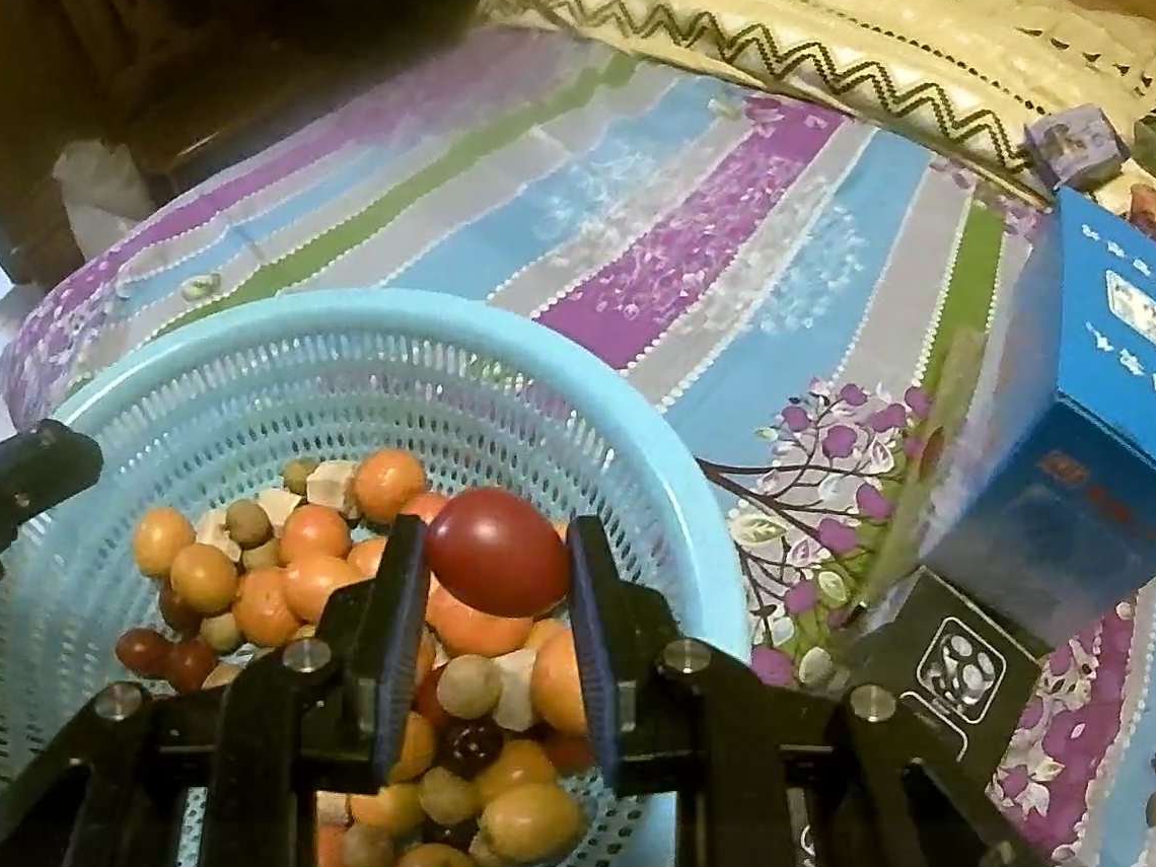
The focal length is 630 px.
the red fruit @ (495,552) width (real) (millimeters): 28
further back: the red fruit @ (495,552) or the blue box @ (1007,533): blue box
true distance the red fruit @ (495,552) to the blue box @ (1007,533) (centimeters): 18
